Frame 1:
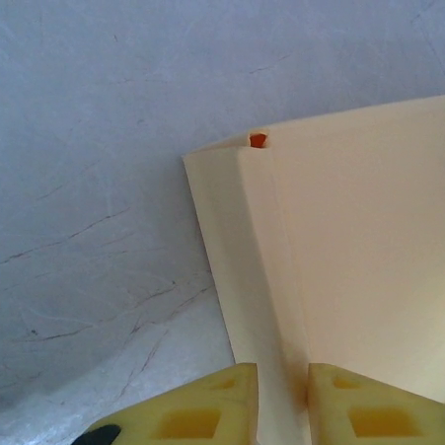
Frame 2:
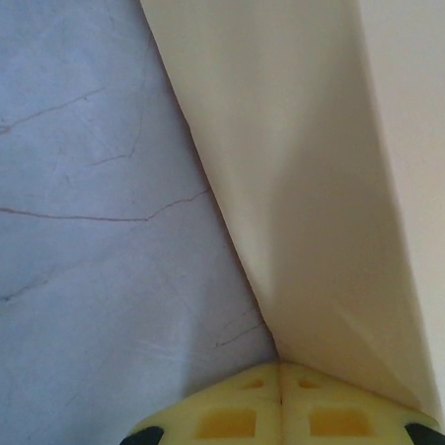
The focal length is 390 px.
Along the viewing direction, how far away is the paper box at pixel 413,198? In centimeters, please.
6.2

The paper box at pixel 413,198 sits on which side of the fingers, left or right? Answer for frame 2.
right

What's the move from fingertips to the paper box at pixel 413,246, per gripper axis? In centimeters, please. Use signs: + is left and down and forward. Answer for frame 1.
-3.8, -2.1, +3.1

